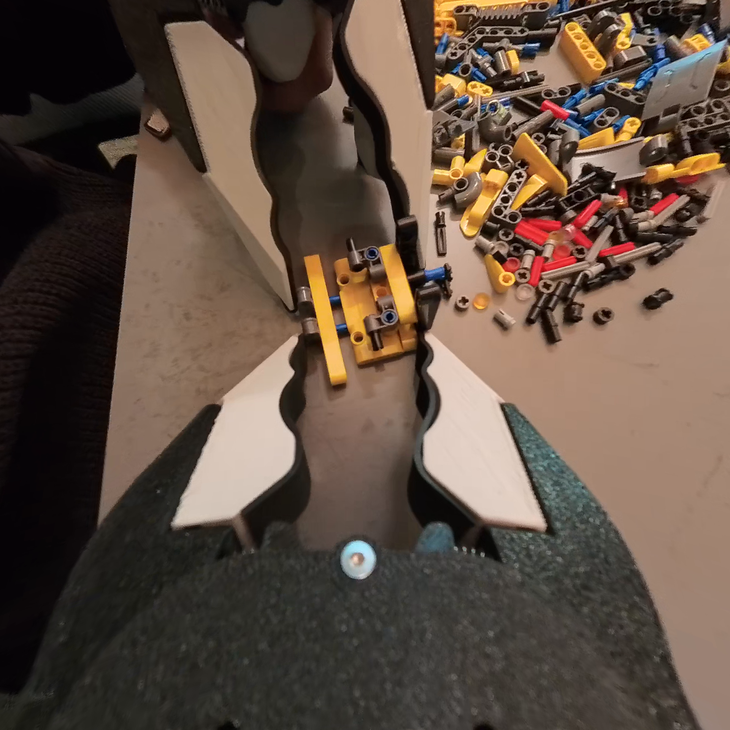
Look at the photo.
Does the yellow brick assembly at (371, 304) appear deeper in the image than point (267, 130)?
No
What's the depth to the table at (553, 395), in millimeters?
That's 144 mm.
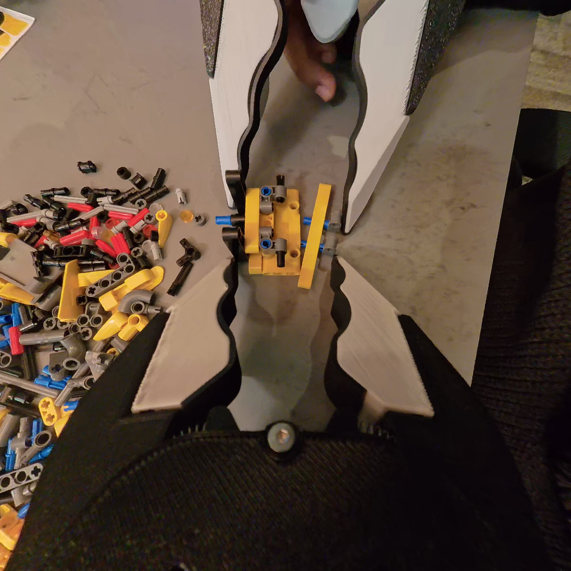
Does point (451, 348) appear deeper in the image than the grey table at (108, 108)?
No
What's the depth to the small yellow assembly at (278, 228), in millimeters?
That's 150 mm.
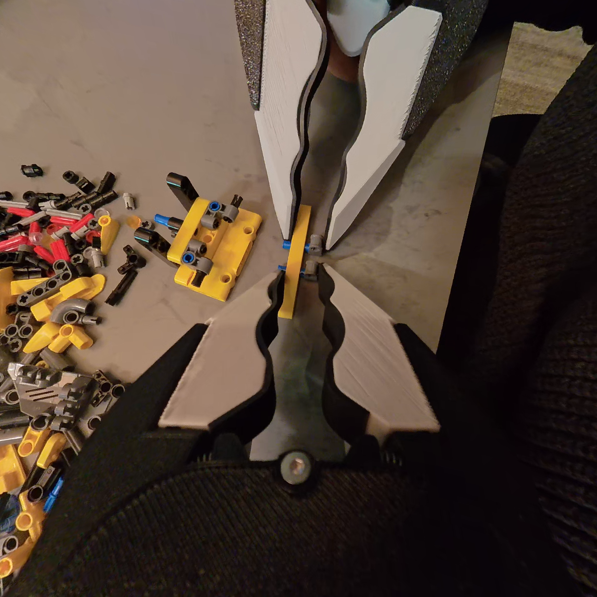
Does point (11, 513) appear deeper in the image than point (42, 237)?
No
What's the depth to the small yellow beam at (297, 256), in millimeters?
That's 155 mm.
